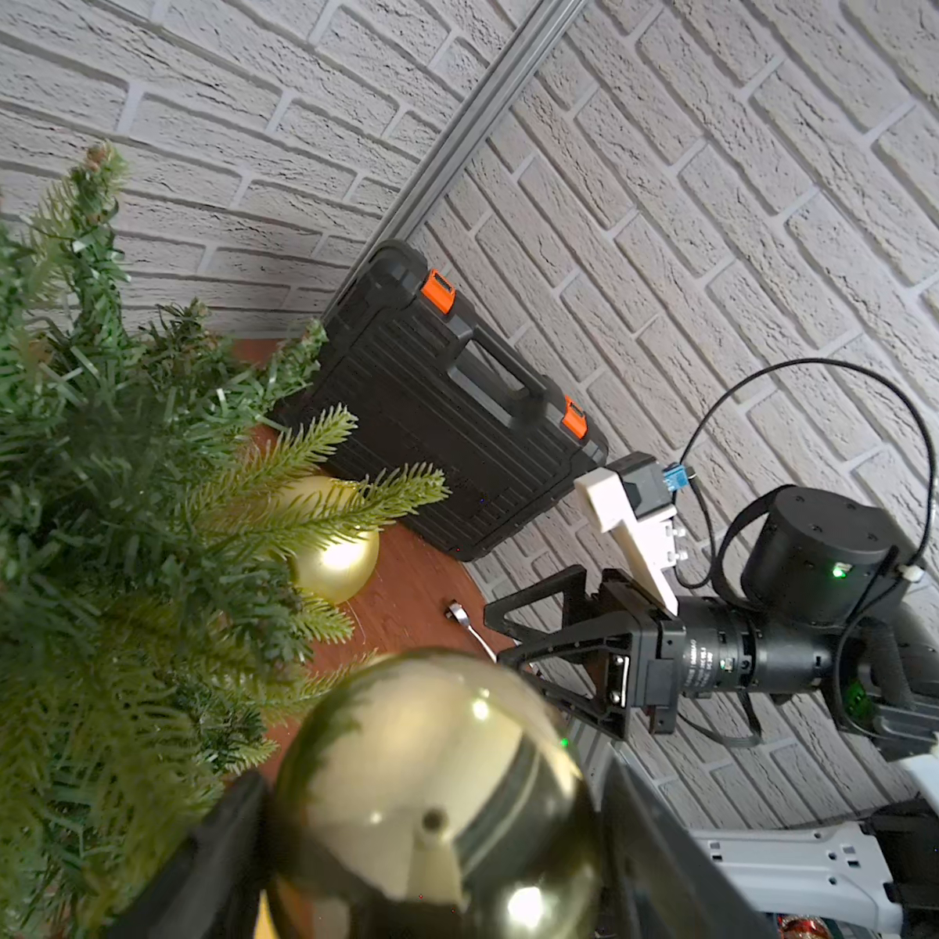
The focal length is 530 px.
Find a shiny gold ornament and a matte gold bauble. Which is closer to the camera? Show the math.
Shiny gold ornament: pixel (432, 832), depth ≈ 7.5 cm
Matte gold bauble: pixel (333, 572), depth ≈ 22.6 cm
Compare the depths: 7.5 < 22.6
Answer: shiny gold ornament
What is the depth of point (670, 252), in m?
0.65
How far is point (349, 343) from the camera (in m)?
0.58
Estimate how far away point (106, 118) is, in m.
0.44
